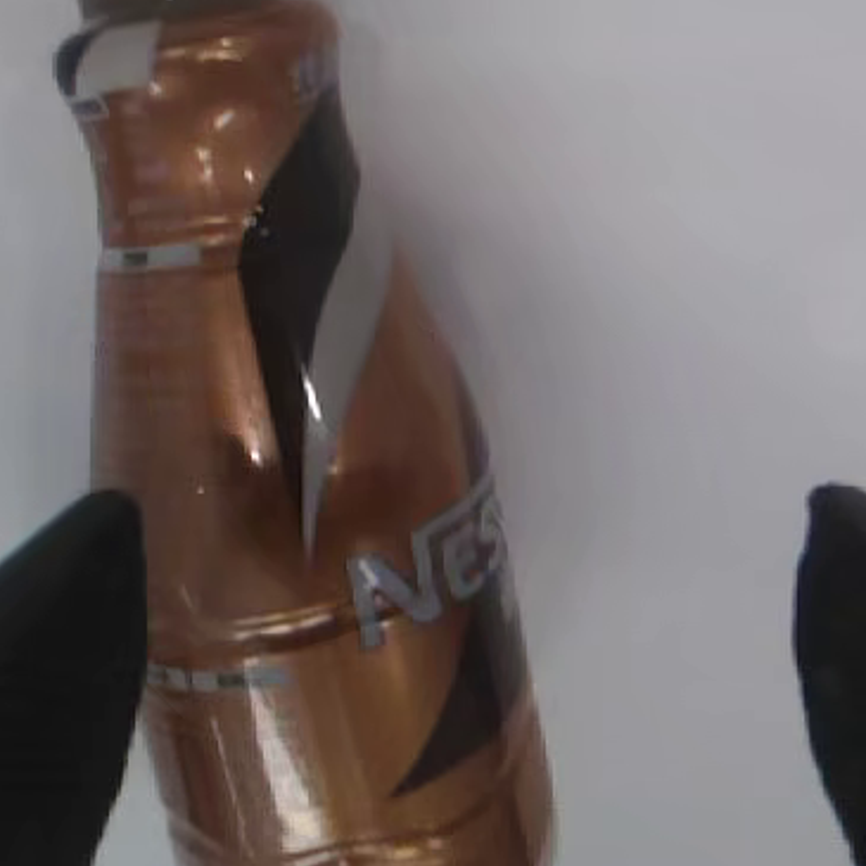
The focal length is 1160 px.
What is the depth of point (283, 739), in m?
0.15
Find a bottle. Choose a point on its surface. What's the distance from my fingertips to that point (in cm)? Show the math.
Where the fingertips would meet: pixel (473, 571), depth ≈ 12.0 cm
Bottle: pixel (342, 720), depth ≈ 15.0 cm
Ahead = object depth - fingertip depth = 15.0 - 12.0 = 3.0 cm
Right of the fingertips ≈ -1.6 cm
Down from the fingertips ≈ 2.6 cm
Straight-line distance = √(ahead² + right² + down²) = √(3.0² + (-1.6)² + 2.6²) = 4.3 cm
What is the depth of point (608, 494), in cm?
21.0
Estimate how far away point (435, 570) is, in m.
0.15
